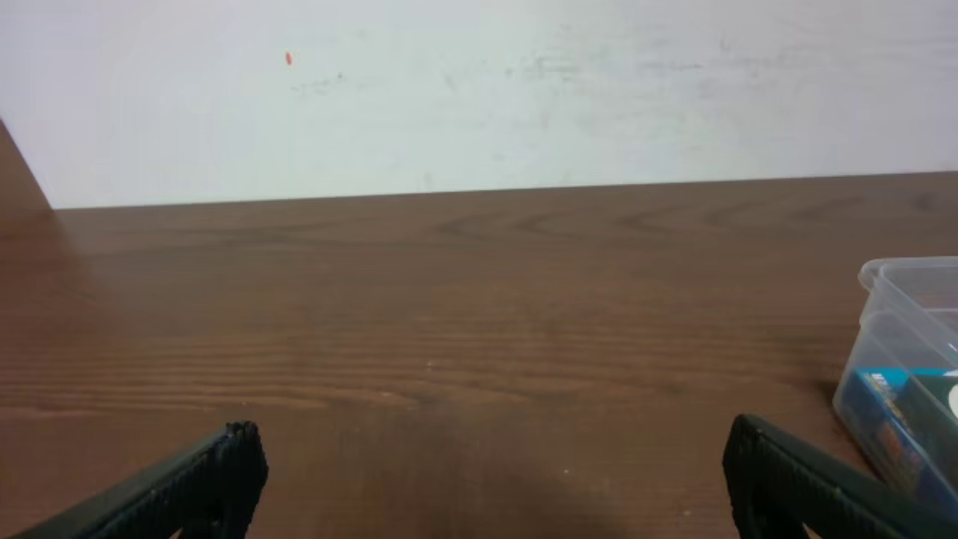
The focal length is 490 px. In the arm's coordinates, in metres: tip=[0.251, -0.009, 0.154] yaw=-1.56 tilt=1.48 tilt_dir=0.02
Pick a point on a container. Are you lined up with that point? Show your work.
Container: at (895, 396)
Going straight down, the gripper lands: below the picture
Offset right in the picture ≈ 0.215 m
Offset up in the picture ≈ 0.119 m
Picture right, in the arm's axes = (cos(yaw), sin(yaw)) = (cos(-1.56), sin(-1.56)) = (0.011, -1.000)
Picture up, in the arm's axes = (-sin(yaw), cos(yaw)) = (1.000, 0.011)
Move = offset right × picture right + offset up × picture up = 0.215 × (0.011, -1.000) + 0.119 × (1.000, 0.011) = (0.121, -0.214) m
New position = tip + move = (0.251, -0.009) + (0.121, -0.214) = (0.372, -0.223) m
Length of the move = √(0.121² + (-0.214)²) = 0.246 m
Lined up (within 0.02 m)? 0.246 ≥ 0.02, so no
